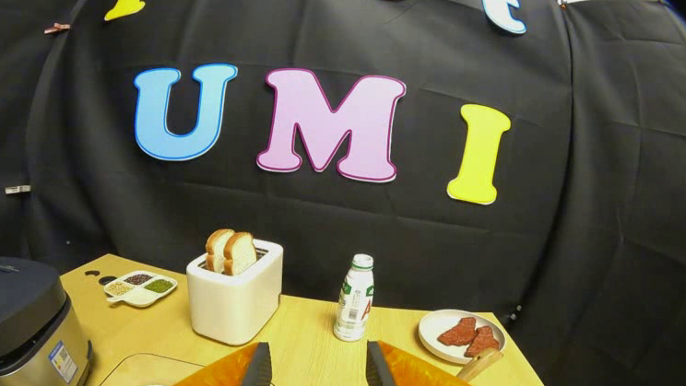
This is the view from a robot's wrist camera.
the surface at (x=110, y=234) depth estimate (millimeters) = 689
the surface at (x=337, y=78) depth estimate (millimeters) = 730
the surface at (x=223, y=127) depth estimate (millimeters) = 721
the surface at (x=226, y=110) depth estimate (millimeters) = 716
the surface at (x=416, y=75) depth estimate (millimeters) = 740
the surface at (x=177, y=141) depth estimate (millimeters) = 707
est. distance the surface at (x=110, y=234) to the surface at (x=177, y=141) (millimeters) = 397
